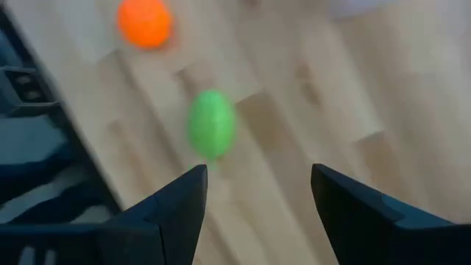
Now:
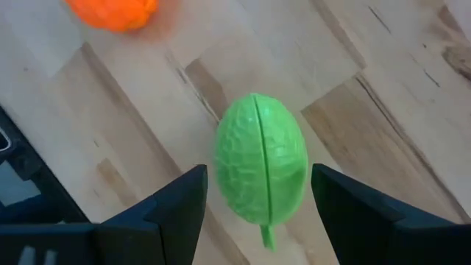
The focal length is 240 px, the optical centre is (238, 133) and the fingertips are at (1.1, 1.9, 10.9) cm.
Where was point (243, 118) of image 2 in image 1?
[204, 101]
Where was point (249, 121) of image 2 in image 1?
[206, 102]
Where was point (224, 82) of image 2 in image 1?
[197, 83]
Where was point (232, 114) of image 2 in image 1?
[199, 98]
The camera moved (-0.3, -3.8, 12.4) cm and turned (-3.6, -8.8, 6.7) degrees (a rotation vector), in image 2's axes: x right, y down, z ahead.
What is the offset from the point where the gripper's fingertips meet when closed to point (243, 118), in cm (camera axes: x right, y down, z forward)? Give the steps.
In image 1: (204, 101)
Lens distortion: small
Without the rotation = (204, 101) rotated by (3.6, 8.8, -6.7) degrees = (236, 88)
Parallax in y = 88 - 118 = -30 px
Pixels from centre = 88 - 133 = -45 px
Depth = (focal length * move down - pixels from centre * move ahead) / parallax = (240 * (-3.8) - (-45) * 12.4) / (-30) = (-912 - (-558)) / (-30) = -354 / (-30) = 11.8 cm
Right of the camera = (x - centre x) * depth / focal length = (243 - 238) * 11.8 / 240 = 0.2 cm
Down from the camera = (y - centre y) * depth / focal length = (118 - 133) * 11.8 / 240 = -0.7 cm
From the fingertips = (right, down, depth) - fingertips = (0.2, -0.7, 11.8) - (1.1, 1.9, 10.9) = (-0.9, -2.6, 0.9) cm
Is that point where the fingertips would close? no
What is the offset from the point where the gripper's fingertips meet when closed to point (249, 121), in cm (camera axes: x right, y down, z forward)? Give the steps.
In image 1: (206, 102)
Lens distortion: small
Without the rotation = (206, 102) rotated by (3.6, 8.8, -6.7) degrees = (239, 89)
Parallax in y = 89 - 121 = -32 px
Pixels from centre = 89 - 133 = -44 px
Depth = (focal length * move down - pixels from centre * move ahead) / parallax = (240 * (-3.8) - (-44) * 12.4) / (-32) = (-912 - (-545.6)) / (-32) = -366.4 / (-32) = 11.4 cm
Right of the camera = (x - centre x) * depth / focal length = (249 - 238) * 11.4 / 240 = 0.5 cm
Down from the camera = (y - centre y) * depth / focal length = (121 - 133) * 11.4 / 240 = -0.6 cm
From the fingertips = (right, down, depth) - fingertips = (0.5, -0.6, 11.4) - (1.1, 1.9, 10.9) = (-0.6, -2.5, 0.5) cm
Is that point where the fingertips would close? no
